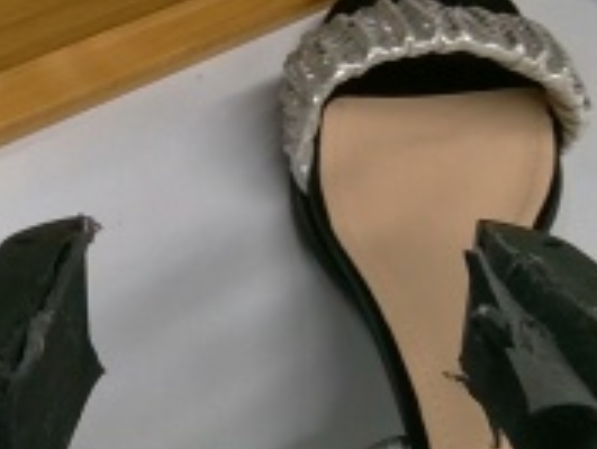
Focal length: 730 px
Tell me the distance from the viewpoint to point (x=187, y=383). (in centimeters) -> 19.8cm
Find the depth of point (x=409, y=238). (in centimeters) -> 21.0cm
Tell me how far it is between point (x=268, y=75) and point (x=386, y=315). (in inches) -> 4.5in
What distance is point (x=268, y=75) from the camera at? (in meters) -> 0.261m
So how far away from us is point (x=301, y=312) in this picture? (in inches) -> 8.5in
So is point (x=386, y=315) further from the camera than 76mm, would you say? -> yes
